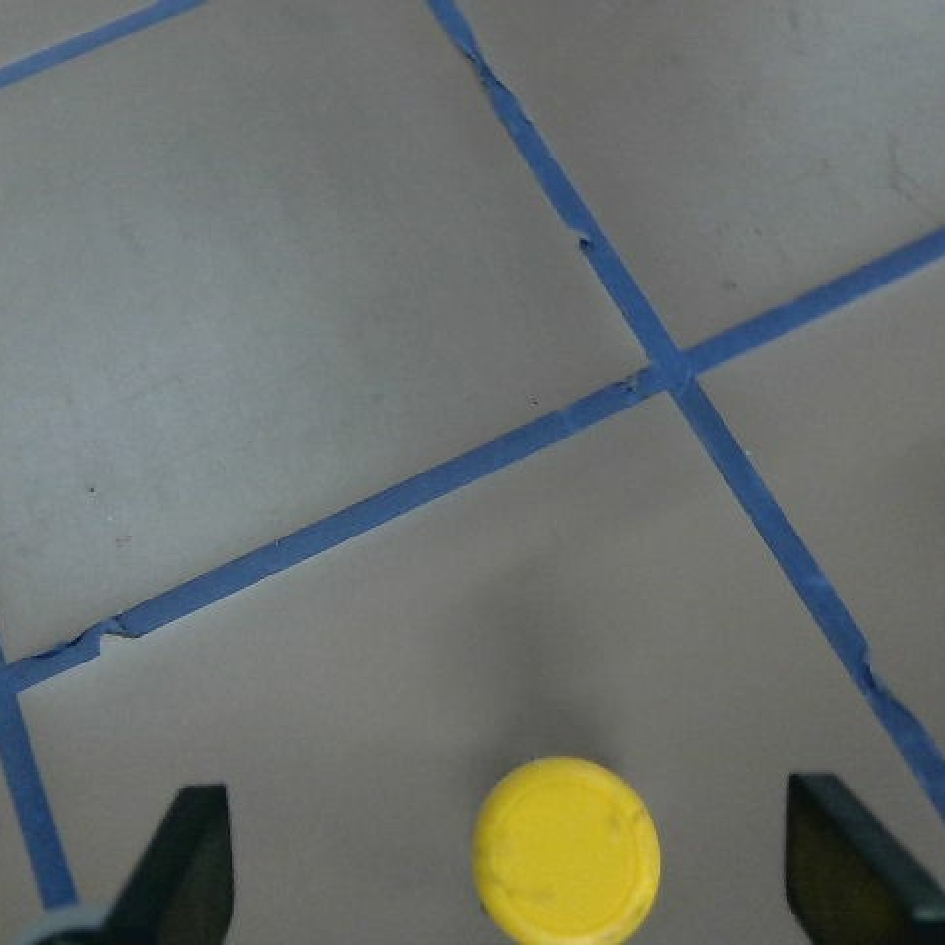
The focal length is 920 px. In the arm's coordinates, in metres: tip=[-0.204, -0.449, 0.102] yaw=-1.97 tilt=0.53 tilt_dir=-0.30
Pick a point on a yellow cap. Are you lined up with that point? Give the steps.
Yellow cap: at (564, 831)
Spot straight below the gripper: (503, 815)
Error right in the picture ≈ 0.013 m
Error up in the picture ≈ -0.004 m
Picture right, in the arm's axes = (cos(yaw), sin(yaw)) = (cos(-1.97), sin(-1.97)) = (-0.389, -0.921)
Picture up, in the arm's axes = (-sin(yaw), cos(yaw)) = (0.921, -0.389)
Move = error right · picture right + error up · picture up = 0.013 · (-0.389, -0.921) + (-0.004) · (0.921, -0.389) = (-0.009, -0.010) m
Goal = tip + move = (-0.204, -0.449) + (-0.009, -0.010) = (-0.213, -0.459) m
Length of the move = √((-0.009)² + (-0.010)²) = 0.013 m
Lined up (within 0.02 m)? 0.013 < 0.02, so yes
